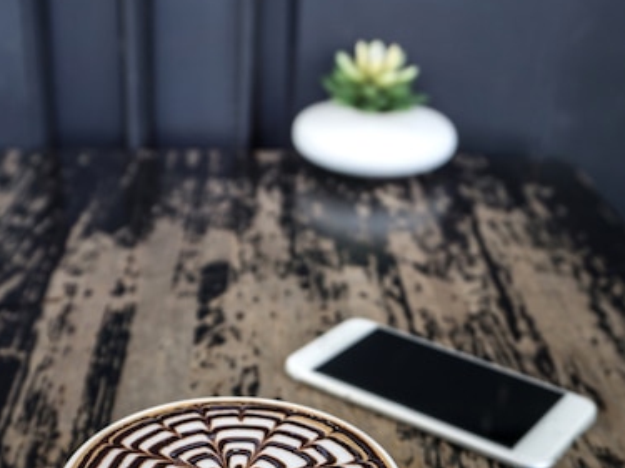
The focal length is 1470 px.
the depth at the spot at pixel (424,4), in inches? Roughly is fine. 43 inches
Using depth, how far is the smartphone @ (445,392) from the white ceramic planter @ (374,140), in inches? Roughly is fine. 12 inches
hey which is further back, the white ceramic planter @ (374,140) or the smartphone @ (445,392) the white ceramic planter
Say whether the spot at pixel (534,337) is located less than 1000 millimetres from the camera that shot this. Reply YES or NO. YES
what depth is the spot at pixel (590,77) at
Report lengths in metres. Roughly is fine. 1.16 metres
